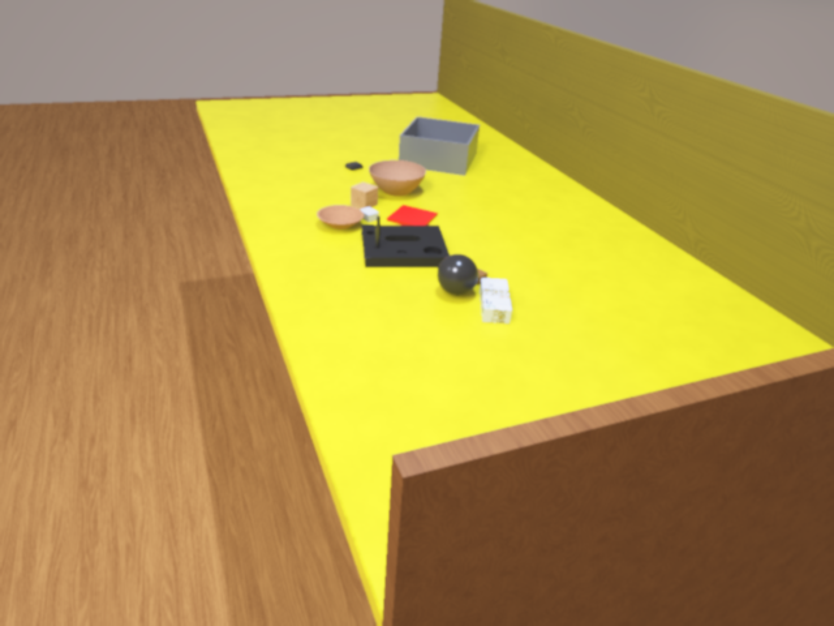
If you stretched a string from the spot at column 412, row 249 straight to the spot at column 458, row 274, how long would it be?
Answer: 0.153 m
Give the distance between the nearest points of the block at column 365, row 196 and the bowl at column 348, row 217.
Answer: 0.040 m
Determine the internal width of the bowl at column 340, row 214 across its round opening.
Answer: 0.079 m
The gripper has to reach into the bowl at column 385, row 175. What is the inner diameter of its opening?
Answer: 0.119 m
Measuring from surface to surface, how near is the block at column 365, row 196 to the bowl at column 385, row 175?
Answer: 0.028 m
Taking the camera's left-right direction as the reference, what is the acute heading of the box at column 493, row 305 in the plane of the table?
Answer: 88°
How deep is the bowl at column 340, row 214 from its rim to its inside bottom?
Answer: 0.019 m
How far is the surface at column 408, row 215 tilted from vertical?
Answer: 89°
